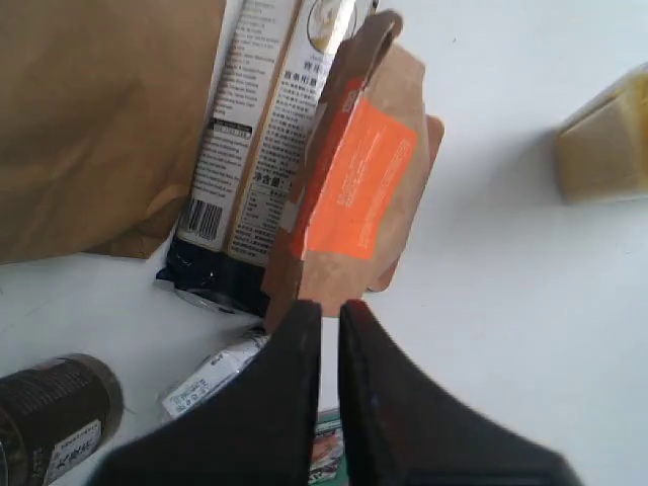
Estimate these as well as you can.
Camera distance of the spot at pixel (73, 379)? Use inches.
13.1 in
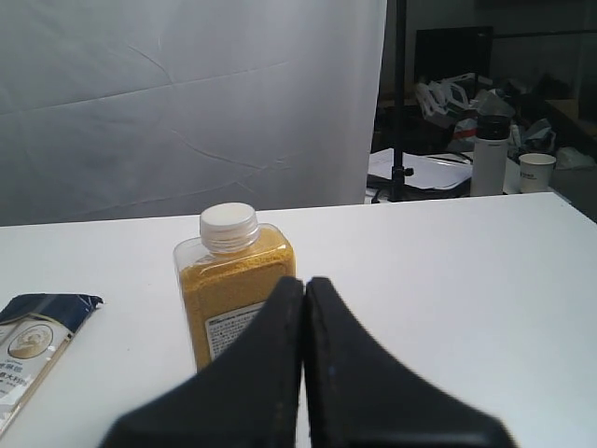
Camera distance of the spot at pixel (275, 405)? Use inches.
2.3 in
